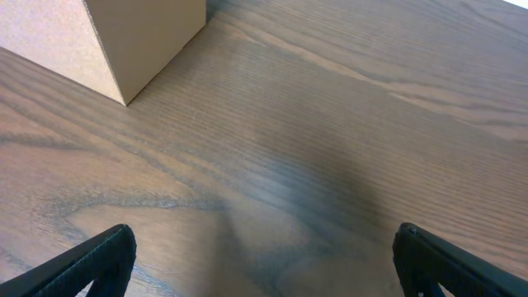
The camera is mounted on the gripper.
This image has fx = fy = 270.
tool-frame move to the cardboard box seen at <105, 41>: left: 0.102 m / up: 0.062 m / forward: 0.113 m
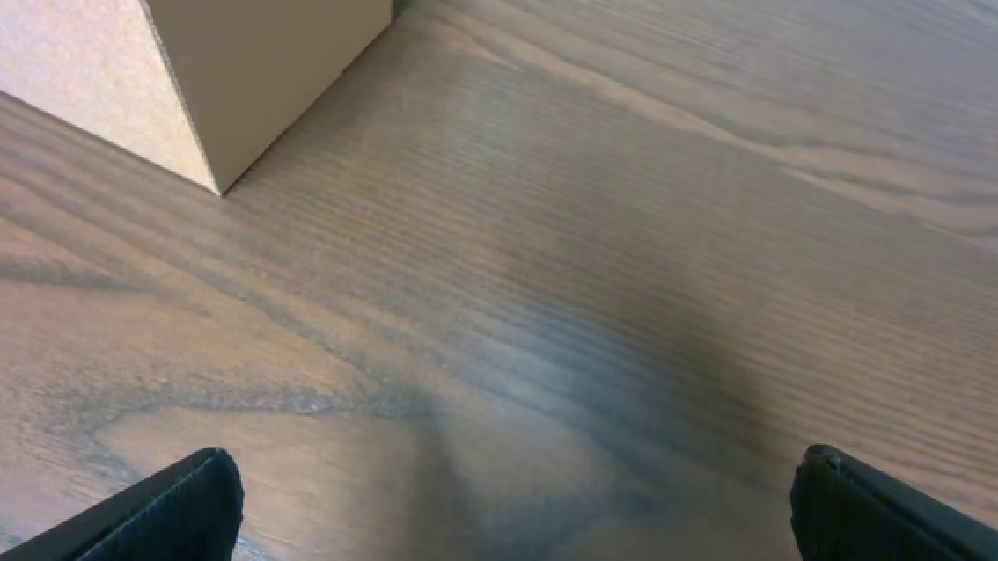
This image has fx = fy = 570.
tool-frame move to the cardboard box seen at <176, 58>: left: 0.102 m / up: 0.062 m / forward: 0.113 m
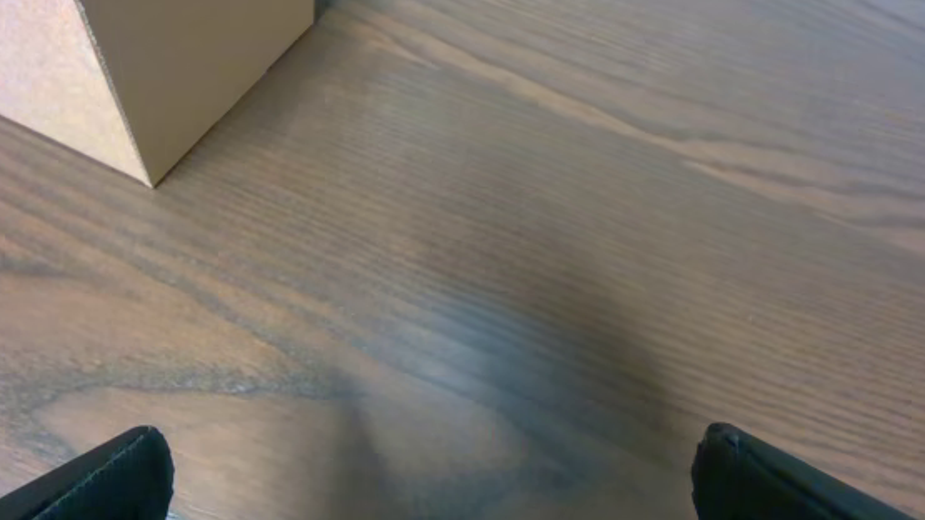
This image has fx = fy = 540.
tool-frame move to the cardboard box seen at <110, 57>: left: 0.102 m / up: 0.062 m / forward: 0.113 m
